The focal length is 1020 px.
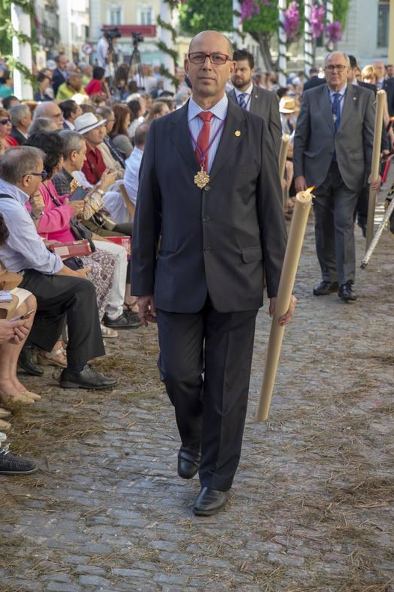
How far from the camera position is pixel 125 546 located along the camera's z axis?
14.7 ft

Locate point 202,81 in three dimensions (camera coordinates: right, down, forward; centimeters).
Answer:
(3, -97, 456)

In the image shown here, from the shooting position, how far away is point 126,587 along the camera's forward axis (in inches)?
162

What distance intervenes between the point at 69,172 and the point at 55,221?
1.10m

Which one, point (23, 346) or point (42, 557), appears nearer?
point (42, 557)

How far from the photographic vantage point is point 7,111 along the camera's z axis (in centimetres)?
1119

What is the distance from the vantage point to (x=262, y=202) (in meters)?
4.70

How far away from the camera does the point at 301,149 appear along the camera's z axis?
9.45m

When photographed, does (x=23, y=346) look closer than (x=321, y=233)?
Yes

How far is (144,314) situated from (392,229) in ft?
15.9

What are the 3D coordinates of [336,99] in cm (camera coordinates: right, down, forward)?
(127, -180, 929)

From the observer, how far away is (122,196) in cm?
933

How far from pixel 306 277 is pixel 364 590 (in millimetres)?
6747

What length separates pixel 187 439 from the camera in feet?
17.0

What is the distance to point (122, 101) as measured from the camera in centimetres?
1626

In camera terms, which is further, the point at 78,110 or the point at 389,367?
the point at 78,110

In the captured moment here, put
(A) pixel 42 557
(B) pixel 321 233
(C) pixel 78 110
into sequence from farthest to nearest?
1. (C) pixel 78 110
2. (B) pixel 321 233
3. (A) pixel 42 557

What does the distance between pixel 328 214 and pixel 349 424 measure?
12.7 ft

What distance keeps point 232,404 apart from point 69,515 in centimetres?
94

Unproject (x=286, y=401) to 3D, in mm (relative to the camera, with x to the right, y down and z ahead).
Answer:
(578, 681, 6555)

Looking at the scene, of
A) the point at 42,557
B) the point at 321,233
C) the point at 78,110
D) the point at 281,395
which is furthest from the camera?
the point at 78,110

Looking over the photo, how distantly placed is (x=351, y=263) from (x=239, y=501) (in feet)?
15.5

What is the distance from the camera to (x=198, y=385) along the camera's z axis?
492 centimetres
